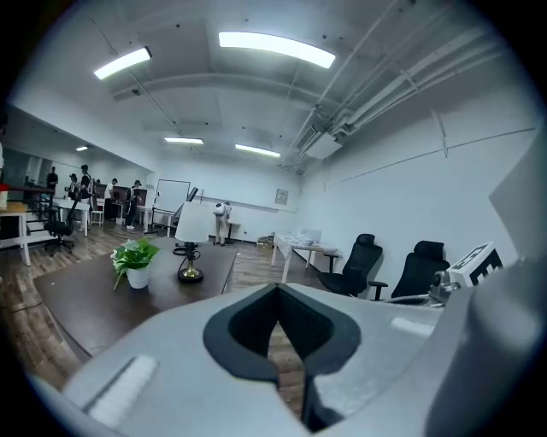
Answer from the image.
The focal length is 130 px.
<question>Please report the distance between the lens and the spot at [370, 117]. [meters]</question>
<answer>1.26</answer>
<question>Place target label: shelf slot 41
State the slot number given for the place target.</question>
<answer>Slot 41</answer>
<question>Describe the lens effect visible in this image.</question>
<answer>Wide fisheye distortion with dark corners</answer>
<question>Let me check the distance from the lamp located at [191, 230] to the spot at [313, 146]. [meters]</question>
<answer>2.77</answer>
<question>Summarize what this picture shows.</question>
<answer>A gripper faces a large room with a dark table holding a potted plant and a lamp, with black office chairs to the right and people in the background.</answer>
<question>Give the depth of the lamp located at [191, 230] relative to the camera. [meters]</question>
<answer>0.48</answer>
